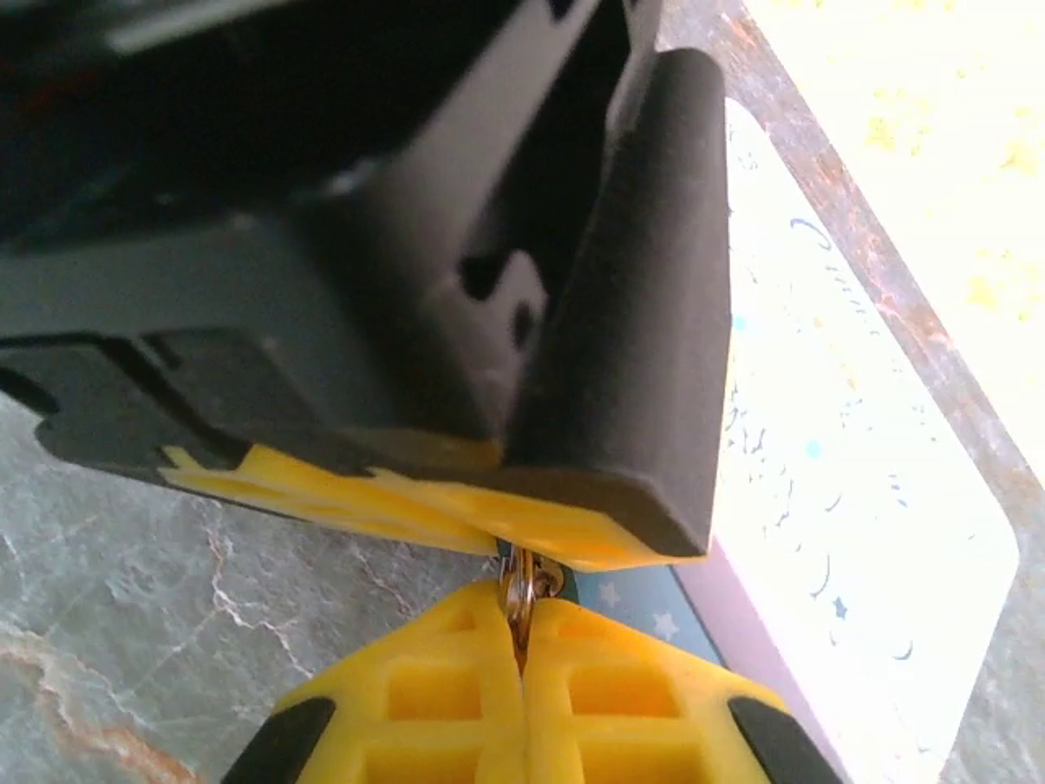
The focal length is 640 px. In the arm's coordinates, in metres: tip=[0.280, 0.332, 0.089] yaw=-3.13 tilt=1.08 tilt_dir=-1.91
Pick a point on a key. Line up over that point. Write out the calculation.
Key: at (521, 583)
Spot straight below the gripper: (359, 674)
Offset right in the picture ≈ -0.005 m (measured parallel to the ground, though from here the point appears right of the landing spot)
Offset up in the picture ≈ 0.005 m
Picture right, in the arm's axes = (cos(yaw), sin(yaw)) = (cos(-3.13), sin(-3.13)) = (-1.000, -0.012)
Picture up, in the arm's axes = (-sin(yaw), cos(yaw)) = (0.012, -1.000)
Move = offset right * picture right + offset up * picture up = -0.005 * (-1.000, -0.012) + 0.005 * (0.012, -1.000) = (0.005, -0.005) m
New position = tip + move = (0.280, 0.332) + (0.005, -0.005) = (0.285, 0.327) m
Length of the move = sqrt(0.005^2 + (-0.005)^2) = 0.007 m
Lined up to begin with (within 0.02 m)? 0.007 < 0.02, so yes
